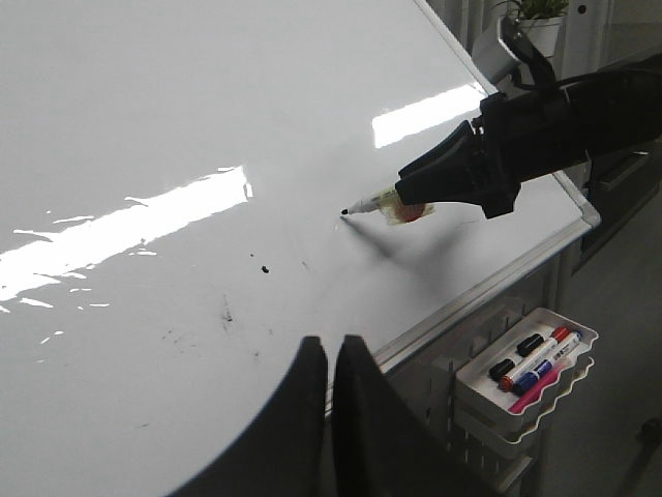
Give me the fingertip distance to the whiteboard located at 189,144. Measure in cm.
About 36.5 centimetres
